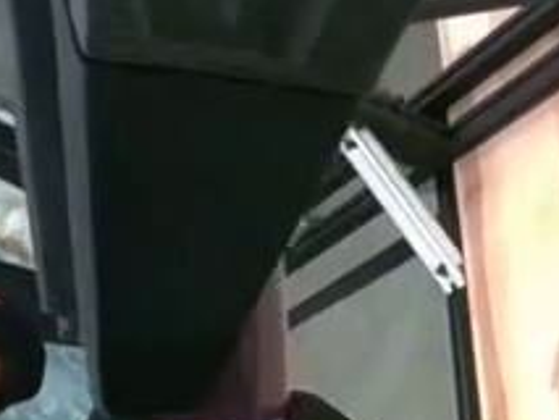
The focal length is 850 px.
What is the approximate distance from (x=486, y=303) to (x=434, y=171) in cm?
13.4

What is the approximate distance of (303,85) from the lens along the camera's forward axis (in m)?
0.08

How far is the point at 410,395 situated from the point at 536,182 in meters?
0.18

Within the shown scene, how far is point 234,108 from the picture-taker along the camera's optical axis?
7.7 centimetres

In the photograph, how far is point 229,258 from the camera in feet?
0.28

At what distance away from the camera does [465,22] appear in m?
0.76

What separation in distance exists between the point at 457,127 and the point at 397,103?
5.5 cm

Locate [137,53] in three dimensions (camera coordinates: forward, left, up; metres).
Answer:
(0.072, 0.012, 0.013)

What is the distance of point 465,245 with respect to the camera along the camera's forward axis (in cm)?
67.6

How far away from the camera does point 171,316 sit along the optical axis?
85 millimetres

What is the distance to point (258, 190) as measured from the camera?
8.1cm

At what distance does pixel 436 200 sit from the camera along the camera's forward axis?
72.3cm

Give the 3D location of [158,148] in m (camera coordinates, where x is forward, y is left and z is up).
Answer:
(0.076, 0.011, 0.005)

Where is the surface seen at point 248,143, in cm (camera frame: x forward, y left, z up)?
(7.9, 0.3, 0.6)

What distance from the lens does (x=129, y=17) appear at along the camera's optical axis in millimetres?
71
